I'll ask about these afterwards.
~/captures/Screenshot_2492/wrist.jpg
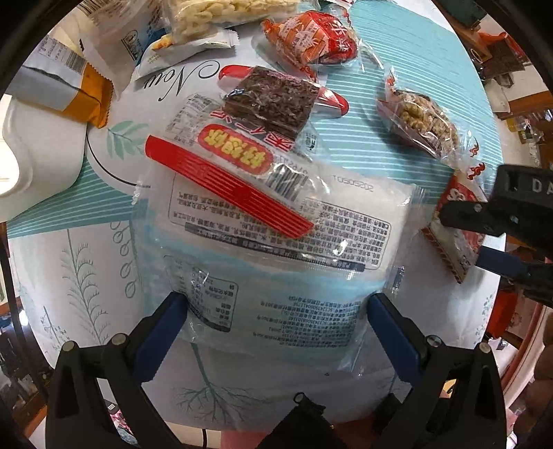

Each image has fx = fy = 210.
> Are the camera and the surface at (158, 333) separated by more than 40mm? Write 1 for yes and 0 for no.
1
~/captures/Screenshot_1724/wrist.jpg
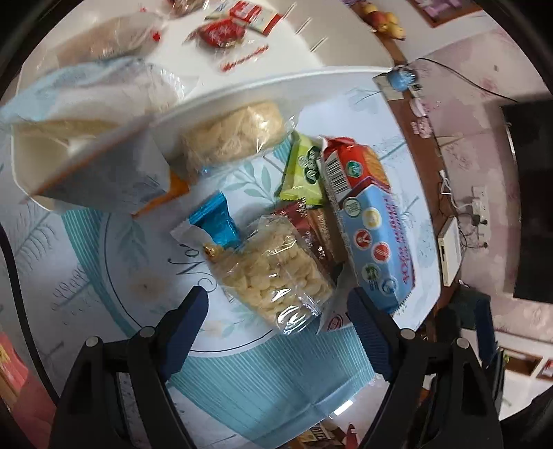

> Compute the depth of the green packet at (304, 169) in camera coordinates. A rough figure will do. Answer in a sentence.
It's roughly 183mm from the lens.
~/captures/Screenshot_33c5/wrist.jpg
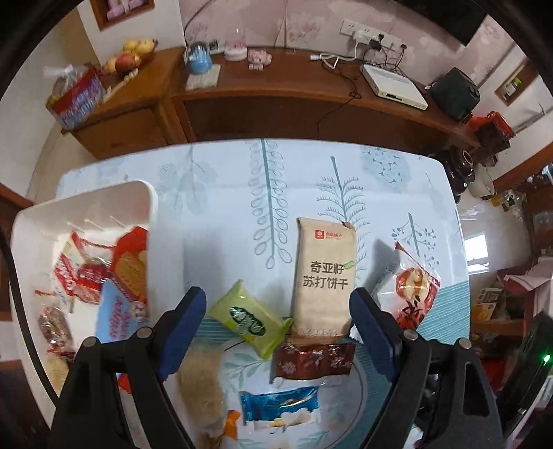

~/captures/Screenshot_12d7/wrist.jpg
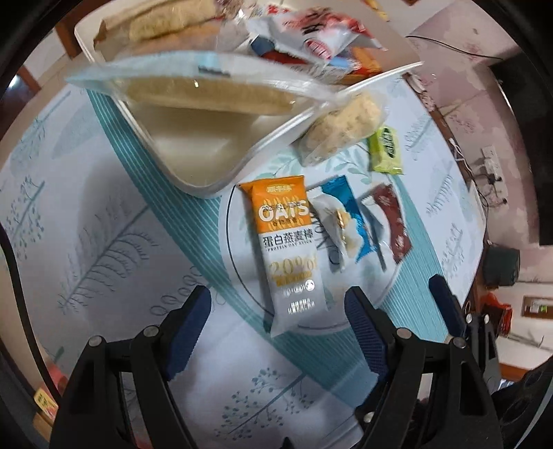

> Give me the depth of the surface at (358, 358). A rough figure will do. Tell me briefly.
Depth: 174mm.
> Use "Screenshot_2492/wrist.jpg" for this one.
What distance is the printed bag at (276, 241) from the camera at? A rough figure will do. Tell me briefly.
About 86mm.
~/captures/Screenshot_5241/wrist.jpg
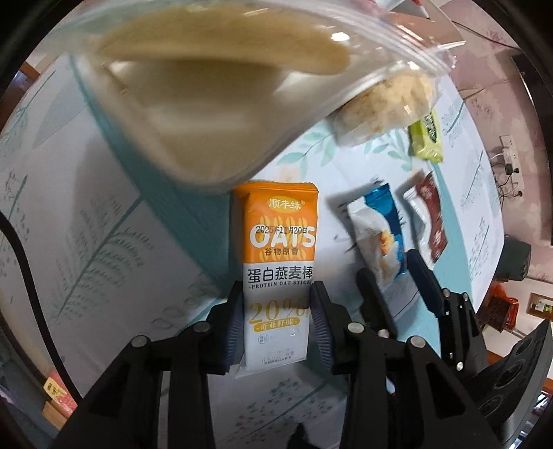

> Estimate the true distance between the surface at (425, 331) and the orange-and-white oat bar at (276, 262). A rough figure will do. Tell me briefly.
~181mm
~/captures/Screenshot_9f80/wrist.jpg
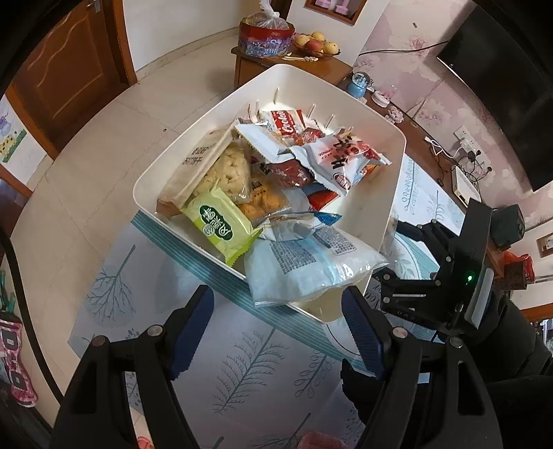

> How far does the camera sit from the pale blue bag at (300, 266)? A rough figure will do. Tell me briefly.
163mm, roughly.
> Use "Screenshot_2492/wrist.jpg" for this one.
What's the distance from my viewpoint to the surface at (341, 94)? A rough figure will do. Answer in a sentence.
That's 100mm.
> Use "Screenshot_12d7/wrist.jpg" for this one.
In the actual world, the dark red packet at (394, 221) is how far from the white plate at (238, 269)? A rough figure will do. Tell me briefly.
Approximately 149mm.
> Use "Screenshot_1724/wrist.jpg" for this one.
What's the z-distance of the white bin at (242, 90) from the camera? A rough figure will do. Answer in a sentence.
I'd estimate 91mm.
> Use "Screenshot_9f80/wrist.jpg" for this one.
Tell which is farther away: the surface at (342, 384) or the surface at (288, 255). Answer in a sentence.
That would be the surface at (342, 384).
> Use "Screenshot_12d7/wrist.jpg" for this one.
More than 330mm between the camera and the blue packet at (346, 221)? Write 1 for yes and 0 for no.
0
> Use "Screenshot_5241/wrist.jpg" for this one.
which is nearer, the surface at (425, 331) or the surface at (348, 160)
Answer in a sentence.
I'd say the surface at (348, 160).
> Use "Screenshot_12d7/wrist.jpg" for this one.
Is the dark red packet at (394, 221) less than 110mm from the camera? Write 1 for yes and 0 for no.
0
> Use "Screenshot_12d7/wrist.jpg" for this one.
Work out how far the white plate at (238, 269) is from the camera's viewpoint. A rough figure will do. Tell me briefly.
Approximately 147mm.
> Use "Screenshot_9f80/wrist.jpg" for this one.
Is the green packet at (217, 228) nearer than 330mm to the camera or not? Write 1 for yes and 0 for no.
1
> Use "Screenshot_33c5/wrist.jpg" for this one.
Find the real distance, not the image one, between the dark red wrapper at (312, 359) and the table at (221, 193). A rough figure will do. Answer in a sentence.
That's roughly 191mm.
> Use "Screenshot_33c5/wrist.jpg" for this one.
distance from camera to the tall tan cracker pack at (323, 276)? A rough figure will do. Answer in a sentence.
Its depth is about 203mm.
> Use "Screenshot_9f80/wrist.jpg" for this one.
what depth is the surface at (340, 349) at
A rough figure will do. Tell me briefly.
Close to 239mm.
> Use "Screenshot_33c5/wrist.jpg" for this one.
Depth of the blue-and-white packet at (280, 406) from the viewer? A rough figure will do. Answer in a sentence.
I'd estimate 165mm.
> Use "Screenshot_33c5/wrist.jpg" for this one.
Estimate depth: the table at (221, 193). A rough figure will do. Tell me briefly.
Depth: 216mm.
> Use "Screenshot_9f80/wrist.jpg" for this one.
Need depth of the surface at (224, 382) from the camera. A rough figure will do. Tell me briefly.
Maybe 202mm.
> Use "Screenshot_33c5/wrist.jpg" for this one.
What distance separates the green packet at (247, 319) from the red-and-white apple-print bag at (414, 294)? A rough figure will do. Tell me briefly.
Straight line: 159mm.
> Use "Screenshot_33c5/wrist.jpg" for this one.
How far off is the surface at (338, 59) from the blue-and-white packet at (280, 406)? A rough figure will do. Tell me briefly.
Roughly 1236mm in a straight line.
